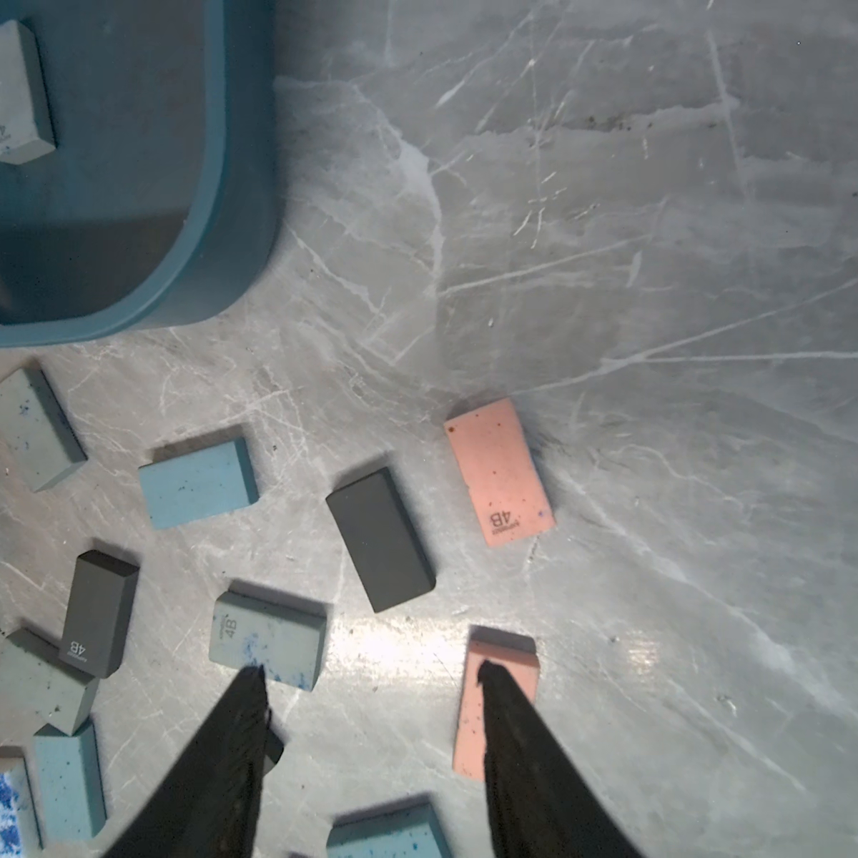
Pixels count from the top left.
If someone who confuses left with right were asked to point at the object on the right here, which would they point at, the grey eraser @ column 5, row 58 or the black eraser @ column 377, row 531? Answer: The grey eraser
If you walked around to the far side and faced the camera, would the black eraser @ column 377, row 531 be on your left or right relative to the grey eraser @ column 5, row 58? Answer: Left
